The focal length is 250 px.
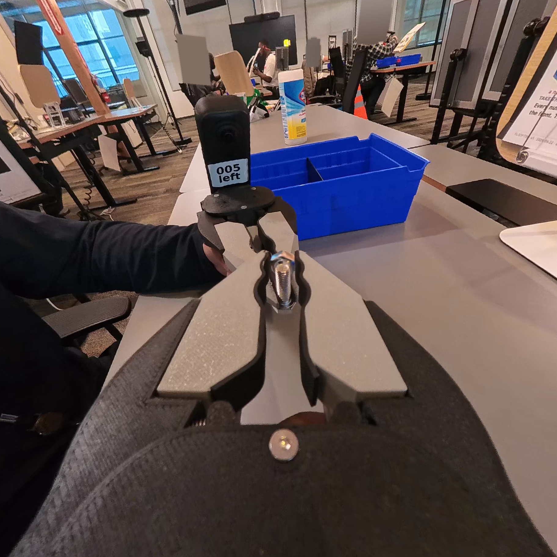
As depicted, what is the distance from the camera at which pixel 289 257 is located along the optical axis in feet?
0.515

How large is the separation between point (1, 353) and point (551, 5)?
3.892 feet

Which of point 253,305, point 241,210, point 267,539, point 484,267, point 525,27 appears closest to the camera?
point 267,539

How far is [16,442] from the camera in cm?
27.2

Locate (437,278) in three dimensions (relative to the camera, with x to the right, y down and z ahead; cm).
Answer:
(20.9, -0.1, 31.6)

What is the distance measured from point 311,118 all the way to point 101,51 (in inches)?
255.09

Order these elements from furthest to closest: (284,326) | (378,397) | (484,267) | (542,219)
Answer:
(542,219) → (484,267) → (284,326) → (378,397)

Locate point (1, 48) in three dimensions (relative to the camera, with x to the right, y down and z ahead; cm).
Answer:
(-424.7, -354.3, 382.2)

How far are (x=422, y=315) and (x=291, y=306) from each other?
18.9 cm

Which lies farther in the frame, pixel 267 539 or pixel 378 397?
pixel 378 397

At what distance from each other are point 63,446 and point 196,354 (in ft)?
1.212

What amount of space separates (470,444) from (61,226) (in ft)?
1.641

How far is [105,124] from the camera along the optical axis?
10.774ft

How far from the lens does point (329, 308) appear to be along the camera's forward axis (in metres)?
0.091

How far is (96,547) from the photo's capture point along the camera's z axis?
39 mm

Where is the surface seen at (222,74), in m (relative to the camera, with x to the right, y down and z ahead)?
(-0.359, -1.325, 1.577)

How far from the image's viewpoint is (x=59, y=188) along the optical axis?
194.6cm

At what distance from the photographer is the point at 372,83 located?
12.067 ft

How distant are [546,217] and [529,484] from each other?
0.407m

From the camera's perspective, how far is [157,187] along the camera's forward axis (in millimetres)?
3144

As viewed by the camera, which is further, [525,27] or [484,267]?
[525,27]

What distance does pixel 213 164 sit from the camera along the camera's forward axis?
238mm

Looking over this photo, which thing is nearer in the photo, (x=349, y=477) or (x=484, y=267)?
(x=349, y=477)
